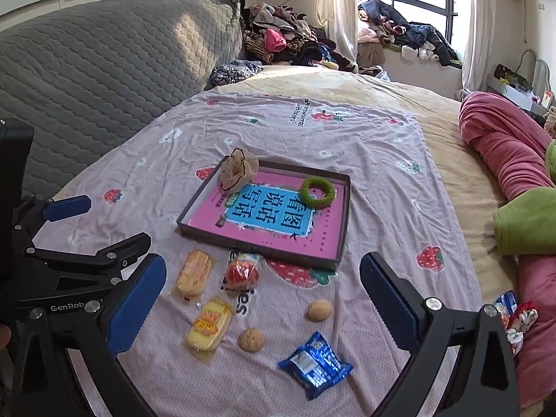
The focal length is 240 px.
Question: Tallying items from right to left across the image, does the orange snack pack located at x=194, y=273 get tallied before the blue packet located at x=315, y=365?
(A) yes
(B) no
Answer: B

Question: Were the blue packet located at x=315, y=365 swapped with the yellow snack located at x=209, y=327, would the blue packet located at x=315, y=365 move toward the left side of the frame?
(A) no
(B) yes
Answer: B

